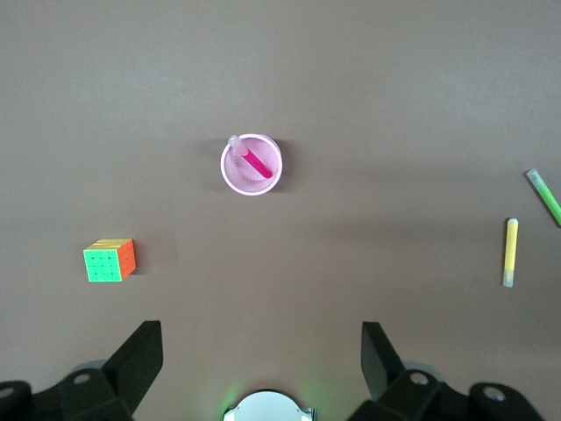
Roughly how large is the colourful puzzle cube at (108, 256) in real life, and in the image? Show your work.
Physical span ~ 7.8 cm
Opposite edges: (108, 238), (110, 280)
Apparent span = sqrt((110 - 108)**2 + (280 - 238)**2) = 42 px
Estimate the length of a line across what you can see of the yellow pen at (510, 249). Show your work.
Physical span ~ 13.0 cm
Opposite edges: (507, 286), (513, 218)
Apparent span = sqrt((513 - 507)**2 + (286 - 218)**2) = 68 px
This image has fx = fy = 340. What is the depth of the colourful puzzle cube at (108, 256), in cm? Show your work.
Distance from the camera = focal length * physical span / apparent span = 340 * 7.8 / 42 = 63.1 cm
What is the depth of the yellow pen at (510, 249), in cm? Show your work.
Distance from the camera = focal length * physical span / apparent span = 340 * 13.0 / 68 = 65.0 cm
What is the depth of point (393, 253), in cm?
62.7
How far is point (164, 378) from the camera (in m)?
0.706
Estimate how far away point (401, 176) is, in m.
0.591
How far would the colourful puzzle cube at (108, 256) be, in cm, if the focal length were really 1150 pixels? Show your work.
Distance from the camera = focal length * physical span / apparent span = 1150 * 7.8 / 42 = 213.6 cm
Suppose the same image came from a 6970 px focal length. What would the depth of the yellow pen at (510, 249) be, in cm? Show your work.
Distance from the camera = focal length * physical span / apparent span = 6970 * 13.0 / 68 = 1332.5 cm
